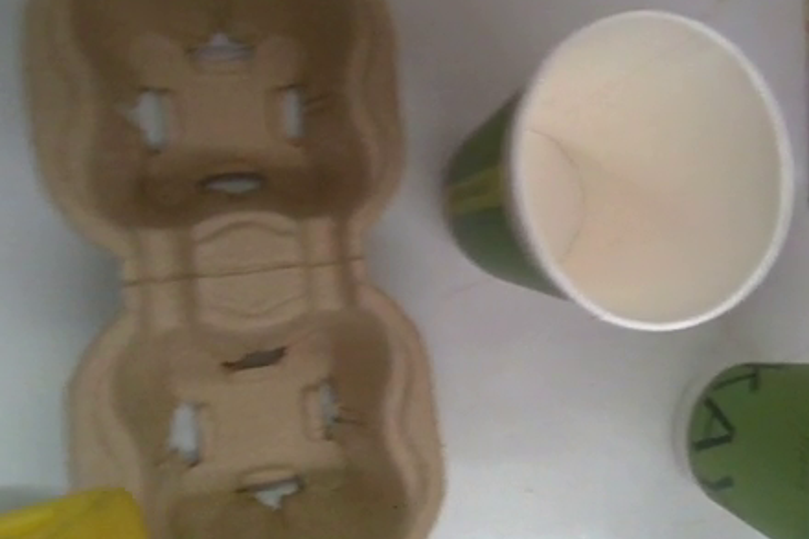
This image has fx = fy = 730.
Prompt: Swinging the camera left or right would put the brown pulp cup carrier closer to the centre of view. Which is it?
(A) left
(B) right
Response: (A)

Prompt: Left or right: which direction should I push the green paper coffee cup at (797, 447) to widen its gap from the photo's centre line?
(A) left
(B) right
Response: (B)

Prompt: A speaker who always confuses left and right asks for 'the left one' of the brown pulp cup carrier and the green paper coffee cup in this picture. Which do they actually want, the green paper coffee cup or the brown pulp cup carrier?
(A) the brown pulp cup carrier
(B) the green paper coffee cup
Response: (B)

